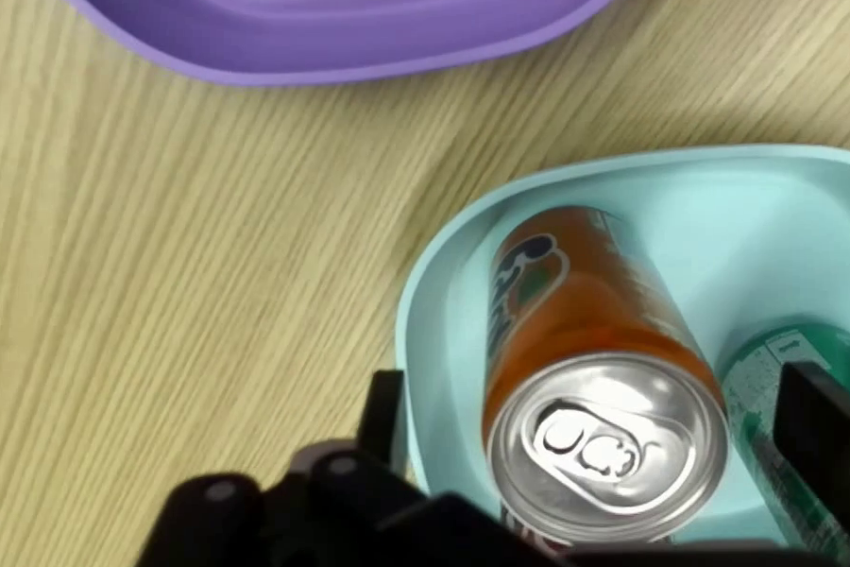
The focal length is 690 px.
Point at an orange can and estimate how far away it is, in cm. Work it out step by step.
Location: (604, 438)
Endpoints: (486, 382), (708, 366)
Apparent size = √((708 − 486)² + (382 − 366)²) = 223 px
Real size ≈ 4.9 cm
Depth = focal length × real size ÷ apparent size = 690 × 4.9 ÷ 223 = 15.2 cm
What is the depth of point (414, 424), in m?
0.247
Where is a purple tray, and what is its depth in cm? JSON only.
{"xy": [248, 34], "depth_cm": 20.8}
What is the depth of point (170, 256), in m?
0.253
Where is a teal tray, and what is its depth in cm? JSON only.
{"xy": [790, 231], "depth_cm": 23.8}
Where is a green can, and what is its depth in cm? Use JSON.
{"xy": [810, 341], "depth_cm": 23.5}
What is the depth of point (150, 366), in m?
0.276
